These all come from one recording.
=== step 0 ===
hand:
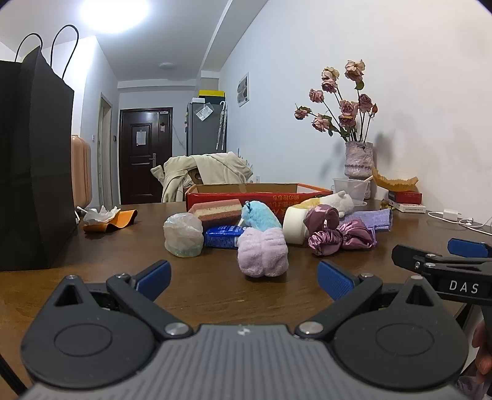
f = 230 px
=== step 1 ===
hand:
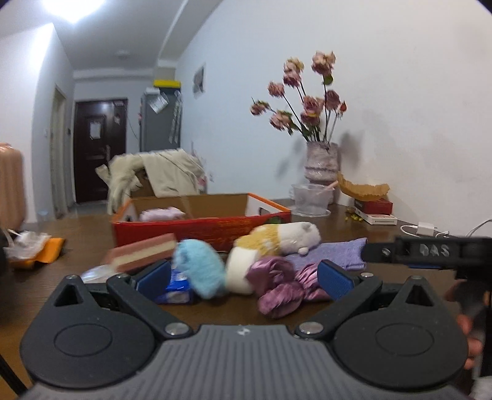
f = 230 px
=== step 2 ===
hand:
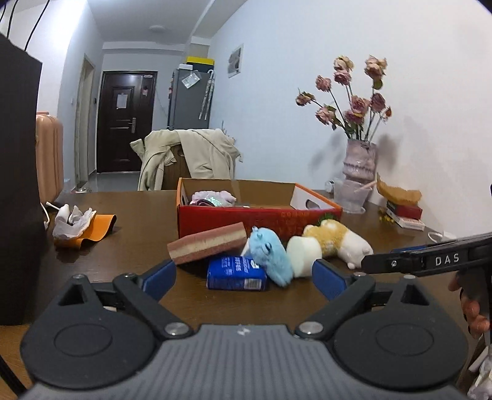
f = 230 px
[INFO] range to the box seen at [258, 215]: 15.8 inches
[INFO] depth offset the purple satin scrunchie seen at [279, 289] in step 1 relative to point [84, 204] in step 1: -137.5 inches
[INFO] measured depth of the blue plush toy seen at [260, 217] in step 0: 14.0 inches
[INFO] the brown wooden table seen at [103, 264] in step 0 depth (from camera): 10.6 inches
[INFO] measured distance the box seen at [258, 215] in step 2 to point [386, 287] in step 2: 12.7 inches
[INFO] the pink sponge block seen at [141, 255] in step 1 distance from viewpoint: 10.7 inches
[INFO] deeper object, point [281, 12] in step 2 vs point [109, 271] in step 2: point [281, 12] in step 2
